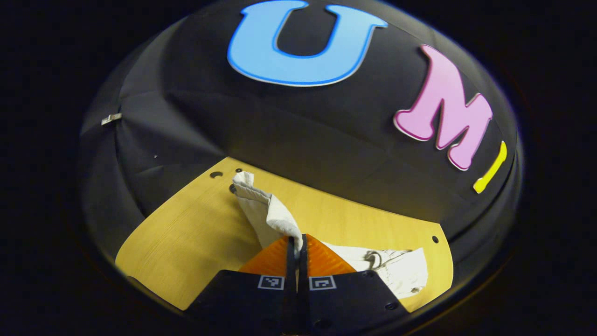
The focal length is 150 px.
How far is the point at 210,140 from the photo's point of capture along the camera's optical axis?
456 millimetres

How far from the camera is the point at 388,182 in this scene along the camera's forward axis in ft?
1.237

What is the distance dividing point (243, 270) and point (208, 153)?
0.547 m

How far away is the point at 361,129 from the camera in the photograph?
11.57 inches

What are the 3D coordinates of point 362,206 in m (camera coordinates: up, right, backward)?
(-0.144, 0.234, -0.490)

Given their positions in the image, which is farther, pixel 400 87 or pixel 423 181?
pixel 423 181

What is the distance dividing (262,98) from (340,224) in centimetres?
42.7

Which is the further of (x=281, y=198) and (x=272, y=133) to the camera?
(x=281, y=198)

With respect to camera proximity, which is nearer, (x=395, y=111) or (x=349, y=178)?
(x=395, y=111)

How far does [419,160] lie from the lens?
29.2cm

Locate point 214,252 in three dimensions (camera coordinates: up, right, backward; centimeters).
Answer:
(-19.3, -17.3, -23.0)

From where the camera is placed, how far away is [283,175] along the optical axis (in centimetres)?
49.7

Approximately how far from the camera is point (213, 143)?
466 millimetres

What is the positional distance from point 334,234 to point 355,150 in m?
0.254

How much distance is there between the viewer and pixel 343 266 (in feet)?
0.258

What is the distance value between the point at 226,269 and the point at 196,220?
0.153 m

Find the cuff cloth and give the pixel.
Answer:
[268,212]

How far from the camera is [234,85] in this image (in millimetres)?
279
